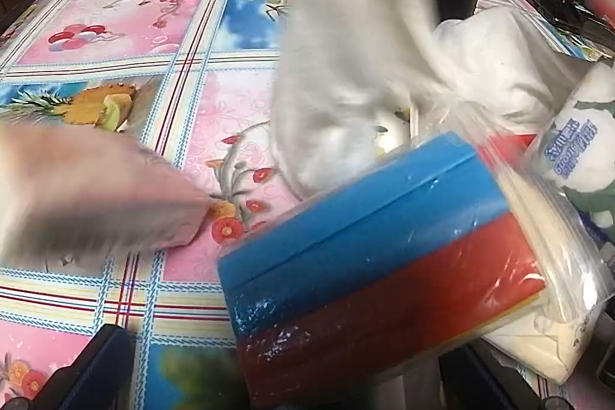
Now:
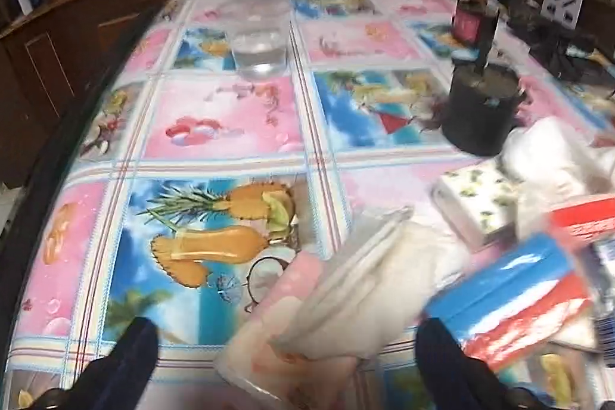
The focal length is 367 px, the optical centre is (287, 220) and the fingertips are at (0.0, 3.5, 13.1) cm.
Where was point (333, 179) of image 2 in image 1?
[193, 82]
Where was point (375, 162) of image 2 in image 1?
[255, 64]
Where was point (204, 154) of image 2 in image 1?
[72, 58]
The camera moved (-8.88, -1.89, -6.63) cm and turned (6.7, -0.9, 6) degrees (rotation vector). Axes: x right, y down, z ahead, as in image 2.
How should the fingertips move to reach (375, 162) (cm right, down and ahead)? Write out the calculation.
Match in image 1: (255, 64)
Lens distortion: small
Corrected for the turn = (255, 64) rotated by (-6.7, 0.9, -6) degrees = (249, 116)
Shift in x = 249 - 375 = -126 px
Pixels from centre = 249 - 287 = -38 px
Depth = (focal length · move right - pixels from centre · move ahead) / shift = (367 · (-8.88) - (-38) · (-6.63)) / (-126) = (-3258.96 - 251.94) / (-126) = -3510.9 / (-126) = 27.9 cm
Right of the camera ≈ 6.9 cm
Down from the camera ≈ -4.5 cm
From the fingertips = (right, down, depth) - fingertips = (6.9, -4.5, 27.9) - (0.0, 3.5, 13.1) = (6.9, -8.0, 14.8) cm
Would closing now pinch that exact spot? no
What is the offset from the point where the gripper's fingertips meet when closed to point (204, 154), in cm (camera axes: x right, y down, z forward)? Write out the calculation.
Match in image 1: (72, 58)
Lens distortion: too large to triangulate
Depth by eye ≈ 28.2 cm
Right of the camera ≈ -6.6 cm
Down from the camera ≈ -5.3 cm
From the fingertips = (right, down, depth) - fingertips = (-6.6, -5.3, 28.2) - (0.0, 3.5, 13.1) = (-6.6, -8.8, 15.1) cm
Would closing now pinch that exact spot? no
